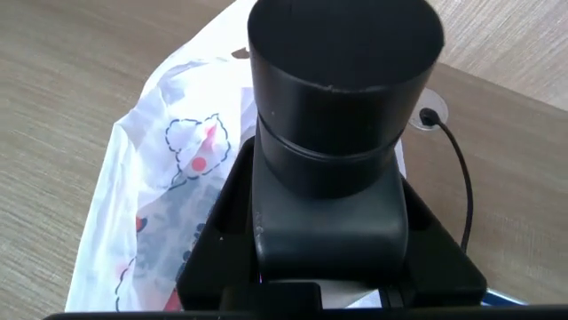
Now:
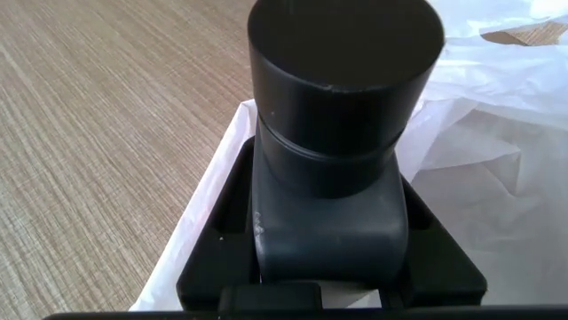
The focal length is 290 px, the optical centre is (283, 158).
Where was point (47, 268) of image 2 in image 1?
[35, 266]
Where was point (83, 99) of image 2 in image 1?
[4, 156]
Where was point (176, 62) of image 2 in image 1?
[64, 106]
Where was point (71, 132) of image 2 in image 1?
[7, 182]
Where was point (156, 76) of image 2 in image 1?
[53, 122]
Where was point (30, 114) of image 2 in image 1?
out of view
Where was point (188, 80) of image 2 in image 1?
[79, 116]
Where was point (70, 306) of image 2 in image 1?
[60, 278]
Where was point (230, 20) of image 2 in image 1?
[93, 58]
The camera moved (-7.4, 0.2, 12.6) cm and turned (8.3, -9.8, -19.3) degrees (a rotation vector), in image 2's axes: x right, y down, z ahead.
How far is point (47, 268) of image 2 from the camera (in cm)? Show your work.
Match in image 1: (35, 266)
Lens distortion: small
With the camera's turn undone = (35, 266) rotated by (-8.3, 9.8, 19.3) degrees = (77, 223)
Shift in y = 223 − 268 = -45 px
Pixels from centre = 223 − 158 = 65 px
Depth = (focal length × move down − pixels from centre × move ahead) / shift = (290 × 0.2 − 65 × 12.6) / (-45) = (58 − 819) / (-45) = -761 / (-45) = 16.9 cm
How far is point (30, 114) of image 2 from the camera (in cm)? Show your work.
Match in image 1: out of view, so can't triangulate
Depth by eye ≈ 20.9 cm
